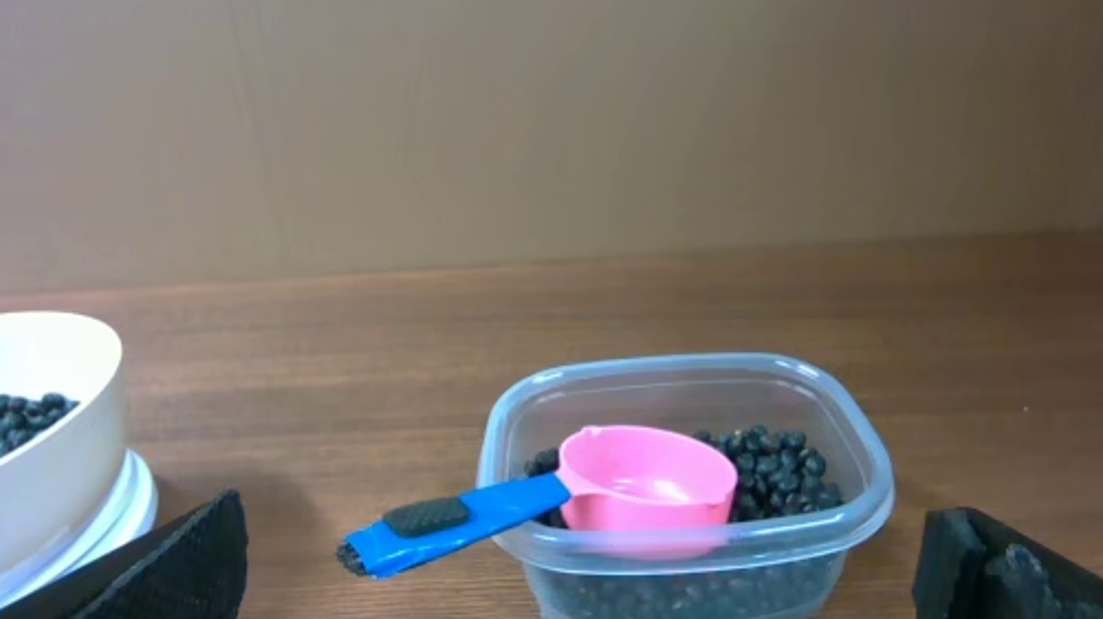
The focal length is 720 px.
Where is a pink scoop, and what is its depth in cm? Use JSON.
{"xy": [648, 479], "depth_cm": 30.6}
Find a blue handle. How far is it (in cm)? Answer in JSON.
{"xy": [492, 509], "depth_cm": 24.3}
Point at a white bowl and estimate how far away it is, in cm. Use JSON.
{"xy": [7, 518], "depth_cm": 27.0}
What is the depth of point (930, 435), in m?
0.40
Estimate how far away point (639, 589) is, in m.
0.26
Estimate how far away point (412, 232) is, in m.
0.62
